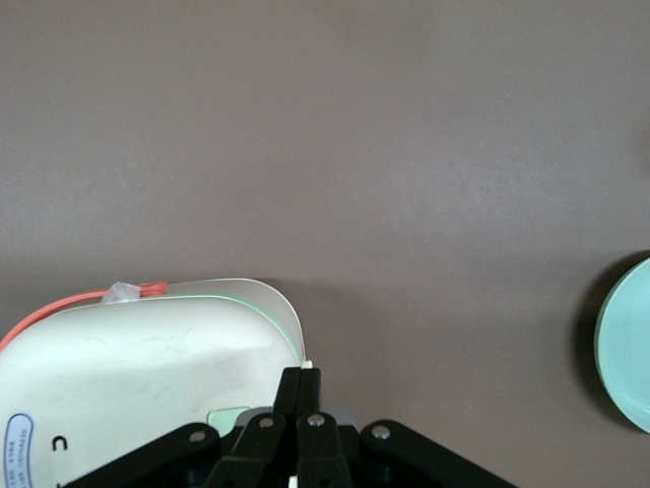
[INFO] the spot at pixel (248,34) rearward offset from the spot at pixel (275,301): 64 millimetres
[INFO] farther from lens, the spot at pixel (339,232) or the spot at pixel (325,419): The spot at pixel (339,232)
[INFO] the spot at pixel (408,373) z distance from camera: 403 millimetres
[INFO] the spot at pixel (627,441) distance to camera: 411 millimetres
